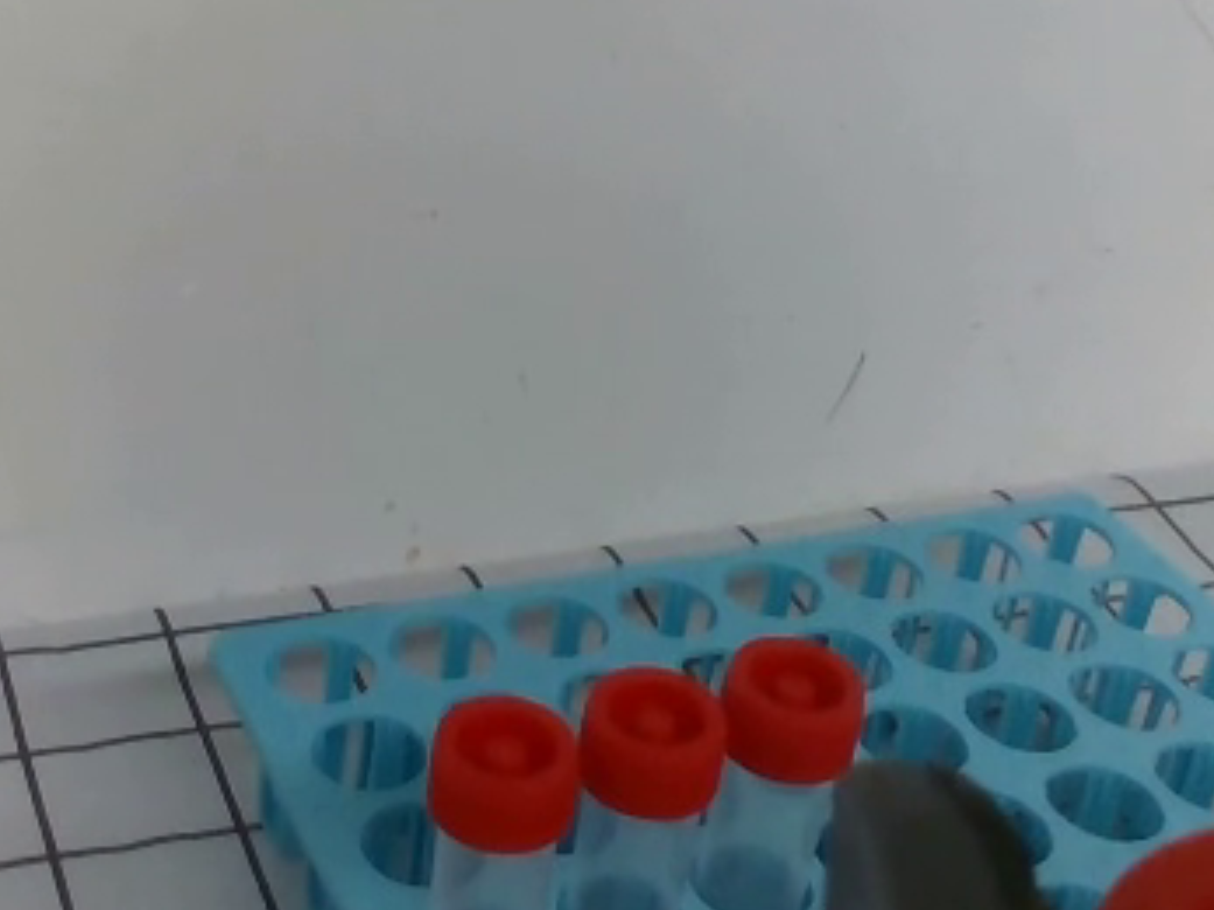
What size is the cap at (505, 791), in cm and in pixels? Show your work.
Physical size: about 3.2 cm
Edges: (505, 698), (505, 852)
Apparent size = 852 - 698 = 154 px
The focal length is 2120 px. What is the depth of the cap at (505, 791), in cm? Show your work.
Distance = focal length * physical size / apparent size = 2120 * 3.2 / 154 = 44.1 cm
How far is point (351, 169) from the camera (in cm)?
58.8
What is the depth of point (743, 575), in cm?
62.4
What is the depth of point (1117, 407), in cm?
73.9
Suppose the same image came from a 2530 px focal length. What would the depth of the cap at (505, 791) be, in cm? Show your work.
Distance = focal length * physical size / apparent size = 2530 * 3.2 / 154 = 52.6 cm
